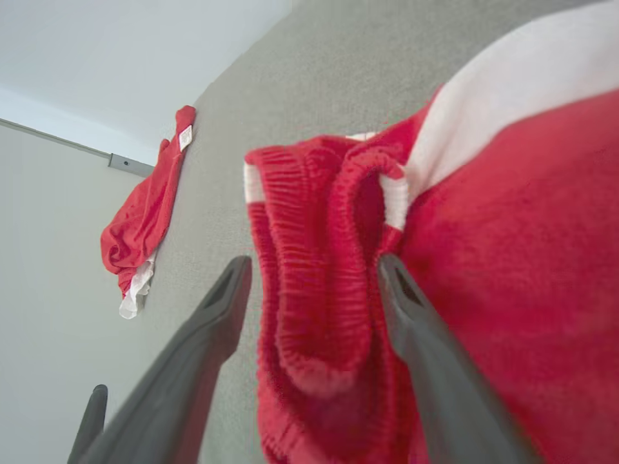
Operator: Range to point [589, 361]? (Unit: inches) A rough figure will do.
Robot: 3
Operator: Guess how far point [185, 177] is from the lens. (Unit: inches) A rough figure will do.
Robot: 18
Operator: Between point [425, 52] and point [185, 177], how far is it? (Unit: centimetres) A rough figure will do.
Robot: 36
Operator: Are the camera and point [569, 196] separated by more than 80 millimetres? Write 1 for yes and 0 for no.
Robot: 1
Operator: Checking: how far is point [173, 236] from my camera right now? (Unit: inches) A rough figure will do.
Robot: 17
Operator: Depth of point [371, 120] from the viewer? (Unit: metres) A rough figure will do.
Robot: 0.18
